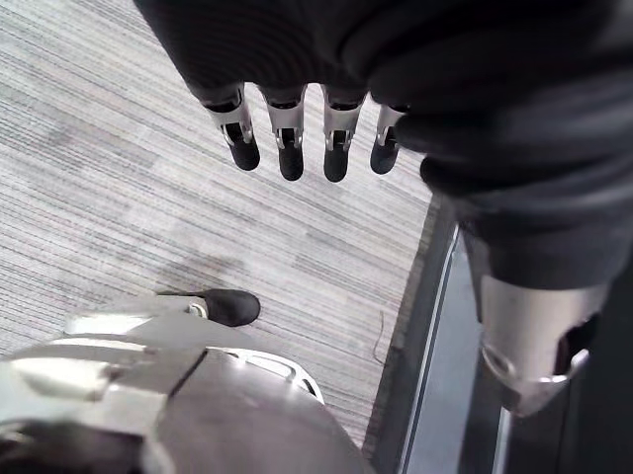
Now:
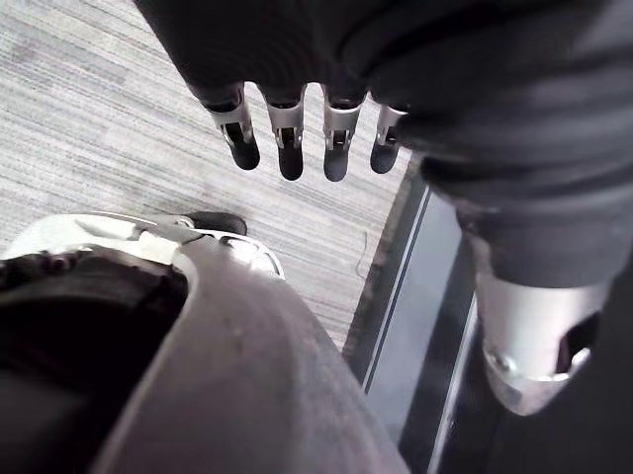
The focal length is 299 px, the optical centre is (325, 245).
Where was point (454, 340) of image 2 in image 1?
[490, 438]
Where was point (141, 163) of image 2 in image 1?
[160, 240]
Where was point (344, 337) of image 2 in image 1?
[363, 434]
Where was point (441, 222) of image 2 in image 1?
[463, 302]
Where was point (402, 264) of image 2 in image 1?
[426, 347]
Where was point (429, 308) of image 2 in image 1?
[460, 399]
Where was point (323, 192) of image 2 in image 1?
[338, 268]
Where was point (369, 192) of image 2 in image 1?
[383, 268]
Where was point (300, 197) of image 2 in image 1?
[315, 273]
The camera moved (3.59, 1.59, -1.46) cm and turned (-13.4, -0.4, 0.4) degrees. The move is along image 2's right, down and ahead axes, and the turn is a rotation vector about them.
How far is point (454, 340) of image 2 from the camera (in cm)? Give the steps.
Match in image 1: (490, 438)
Lens distortion: small
Without the rotation = (490, 438) rotated by (13.4, 0.4, -0.4) degrees = (476, 350)
Shift in x = 476 - 454 = 22 px
Pixels from centre = 476 - 325 = 151 px
Depth = (focal length × move right - pixels from centre × move ahead) / shift = (299 × 3.59 - 151 × (-1.46)) / 22 = (1073.41 - (-220.46)) / 22 = 1293.87 / 22 = 58.8 cm
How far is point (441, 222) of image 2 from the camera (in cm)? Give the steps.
Match in image 1: (463, 302)
Lens distortion: small
Without the rotation = (463, 302) rotated by (13.4, 0.4, -0.4) degrees = (463, 230)
Shift in x = 463 - 441 = 22 px
Pixels from centre = 463 - 325 = 138 px
Depth = (focal length × move right - pixels from centre × move ahead) / shift = (299 × 3.59 - 138 × (-1.46)) / 22 = (1073.41 - (-201.48)) / 22 = 1274.89 / 22 = 57.9 cm
